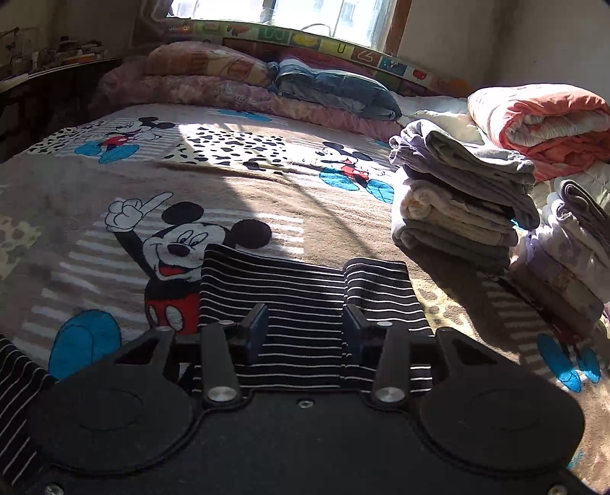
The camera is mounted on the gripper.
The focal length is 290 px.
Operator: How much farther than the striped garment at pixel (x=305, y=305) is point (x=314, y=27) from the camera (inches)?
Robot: Roughly 39.3 inches farther from the camera.
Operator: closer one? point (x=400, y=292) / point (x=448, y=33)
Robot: That's point (x=400, y=292).
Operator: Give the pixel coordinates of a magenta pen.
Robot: I can't spot any magenta pen.
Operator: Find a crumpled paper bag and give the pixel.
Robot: I can't spot any crumpled paper bag.
